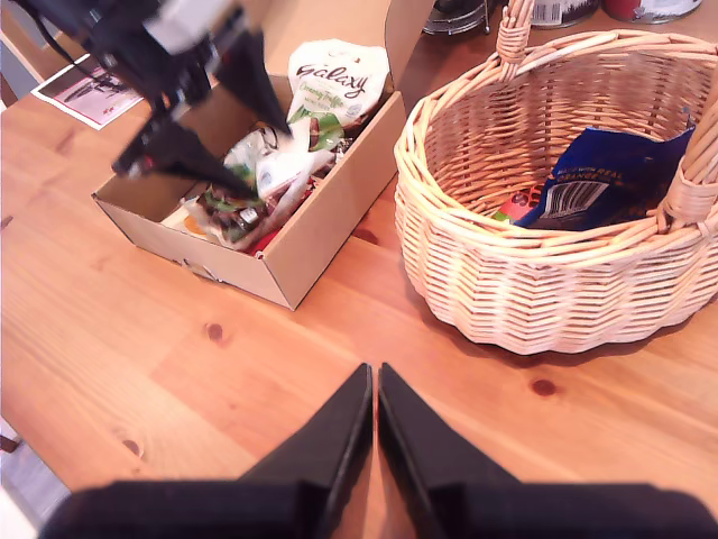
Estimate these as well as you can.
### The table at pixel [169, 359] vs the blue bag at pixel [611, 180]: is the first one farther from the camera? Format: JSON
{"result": true}

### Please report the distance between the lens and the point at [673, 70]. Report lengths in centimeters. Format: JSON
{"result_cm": 32.3}

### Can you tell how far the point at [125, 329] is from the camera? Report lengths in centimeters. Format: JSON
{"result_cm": 42.8}

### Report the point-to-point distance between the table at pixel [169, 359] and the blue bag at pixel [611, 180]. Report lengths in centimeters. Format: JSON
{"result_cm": 33.5}

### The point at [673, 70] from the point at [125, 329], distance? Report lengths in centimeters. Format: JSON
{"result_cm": 44.7}

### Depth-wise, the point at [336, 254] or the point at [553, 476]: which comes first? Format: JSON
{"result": "point at [553, 476]"}

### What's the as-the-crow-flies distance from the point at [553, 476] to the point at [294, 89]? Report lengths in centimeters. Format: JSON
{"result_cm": 37.9}

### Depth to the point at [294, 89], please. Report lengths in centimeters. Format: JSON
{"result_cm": 47.0}

